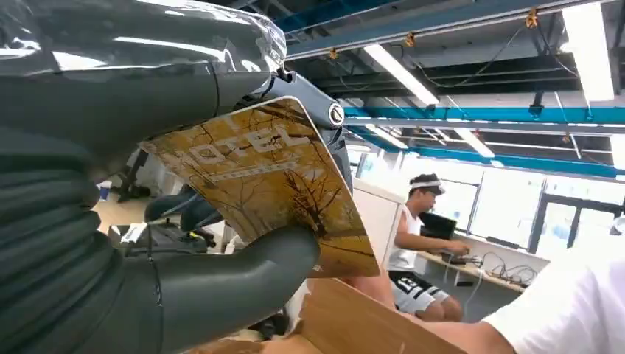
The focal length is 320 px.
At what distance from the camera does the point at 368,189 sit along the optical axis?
1.823 ft

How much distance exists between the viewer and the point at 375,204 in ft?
1.885

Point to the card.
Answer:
[269, 181]

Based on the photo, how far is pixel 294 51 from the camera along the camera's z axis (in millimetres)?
3615
